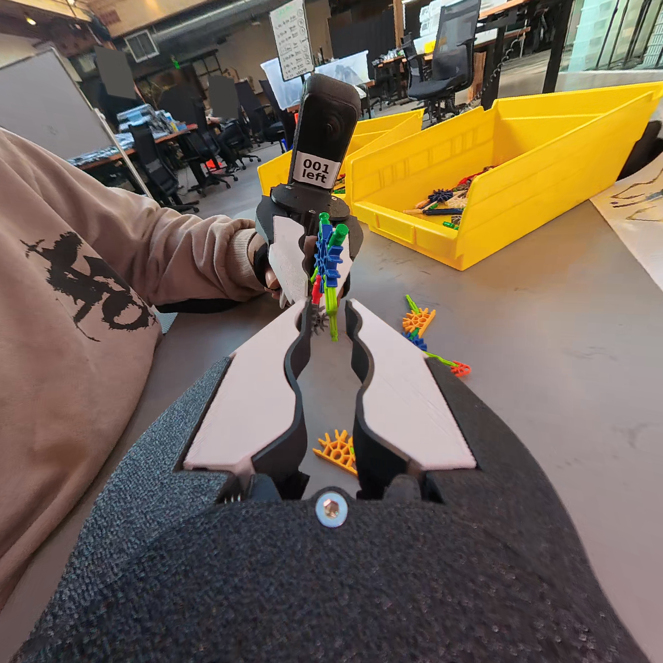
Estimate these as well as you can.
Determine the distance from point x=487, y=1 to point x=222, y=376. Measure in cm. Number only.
461.1
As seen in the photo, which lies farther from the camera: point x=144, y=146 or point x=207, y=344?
point x=144, y=146
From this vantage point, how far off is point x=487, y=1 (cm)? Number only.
281.3
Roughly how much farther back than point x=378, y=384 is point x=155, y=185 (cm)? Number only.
301.4
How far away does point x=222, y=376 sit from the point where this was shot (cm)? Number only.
8.7
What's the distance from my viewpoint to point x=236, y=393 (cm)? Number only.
8.1
